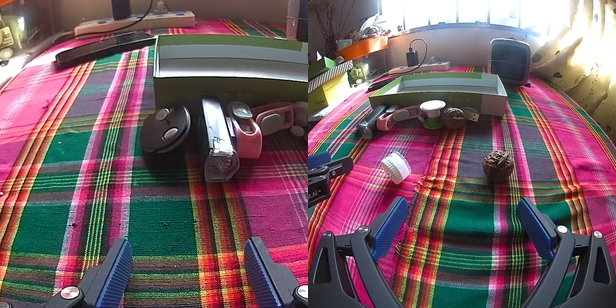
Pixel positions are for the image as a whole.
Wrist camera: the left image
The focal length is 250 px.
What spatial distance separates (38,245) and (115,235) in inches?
1.91

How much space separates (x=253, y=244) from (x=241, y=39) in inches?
11.07

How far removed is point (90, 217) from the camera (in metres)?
0.143

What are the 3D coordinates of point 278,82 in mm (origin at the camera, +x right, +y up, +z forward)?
(99, 61, 180)

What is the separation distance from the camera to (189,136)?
19.0 centimetres

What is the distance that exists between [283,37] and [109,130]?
44.3 cm

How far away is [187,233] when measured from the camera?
128 mm

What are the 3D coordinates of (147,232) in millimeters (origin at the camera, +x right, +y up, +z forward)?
(-4, -43, 132)

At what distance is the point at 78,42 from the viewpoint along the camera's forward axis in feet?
1.519

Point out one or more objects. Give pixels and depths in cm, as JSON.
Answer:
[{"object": "round black disc", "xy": [165, 128], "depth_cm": 17.2}]

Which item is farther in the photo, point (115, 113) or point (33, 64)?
point (33, 64)

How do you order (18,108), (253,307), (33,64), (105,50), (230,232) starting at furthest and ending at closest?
(33,64) > (105,50) > (18,108) > (230,232) > (253,307)

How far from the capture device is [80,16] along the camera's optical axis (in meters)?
0.610

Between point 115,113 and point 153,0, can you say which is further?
point 153,0

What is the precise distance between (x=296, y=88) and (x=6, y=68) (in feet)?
1.621

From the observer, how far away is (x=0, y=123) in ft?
0.814

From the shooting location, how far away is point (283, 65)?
291 mm

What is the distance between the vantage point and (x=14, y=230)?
14.0cm
